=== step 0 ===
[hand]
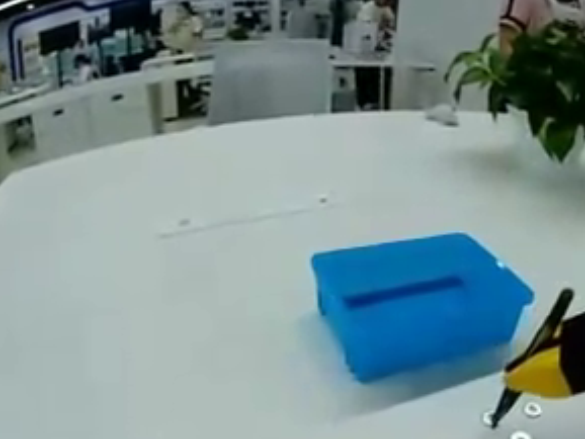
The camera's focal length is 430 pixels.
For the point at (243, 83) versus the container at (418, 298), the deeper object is the point at (243, 83).
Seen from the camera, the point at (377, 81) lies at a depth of 3632 mm.
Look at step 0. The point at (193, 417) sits 293 mm from the camera.
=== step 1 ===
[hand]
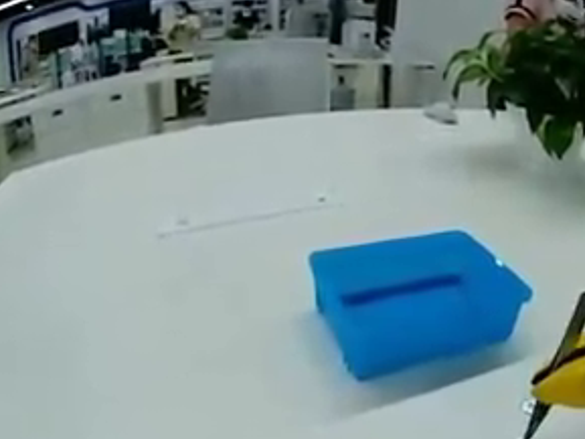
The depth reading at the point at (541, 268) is 442 mm.
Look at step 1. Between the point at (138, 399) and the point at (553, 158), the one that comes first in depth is the point at (138, 399).
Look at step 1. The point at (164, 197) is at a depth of 682 mm.
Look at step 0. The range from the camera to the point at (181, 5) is 4876 mm.
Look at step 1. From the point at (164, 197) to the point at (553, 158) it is 688 mm.
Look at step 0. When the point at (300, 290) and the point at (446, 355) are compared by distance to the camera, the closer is the point at (446, 355).
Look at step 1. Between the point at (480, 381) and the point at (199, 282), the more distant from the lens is the point at (199, 282).
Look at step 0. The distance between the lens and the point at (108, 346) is 370 mm.
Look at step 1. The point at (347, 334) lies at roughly 304 mm from the camera.
